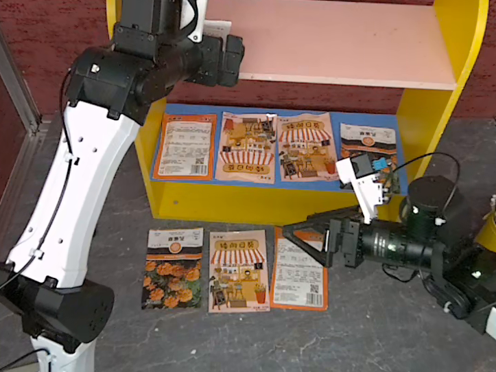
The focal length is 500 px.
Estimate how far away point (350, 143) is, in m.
0.995
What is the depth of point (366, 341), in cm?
88.9
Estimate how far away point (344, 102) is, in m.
1.234
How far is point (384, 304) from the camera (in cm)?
93.4
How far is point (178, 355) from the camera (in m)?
0.871
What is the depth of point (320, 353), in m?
0.875
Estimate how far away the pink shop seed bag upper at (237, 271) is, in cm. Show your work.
Actual size: about 11.8 cm
Endpoints: (207, 271), (267, 271)
Size in the image = 267 - 207 = 60 px
Distance from the camera = focal length * actual size / size in the image = 500 * 11.8 / 60 = 98.3 cm
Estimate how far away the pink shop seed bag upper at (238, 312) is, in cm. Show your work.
Actual size: about 11.5 cm
Endpoints: (207, 312), (269, 311)
Size in the image = sqrt((269 - 207)^2 + (312 - 311)^2) = 62 px
Distance from the camera = focal length * actual size / size in the image = 500 * 11.5 / 62 = 92.7 cm
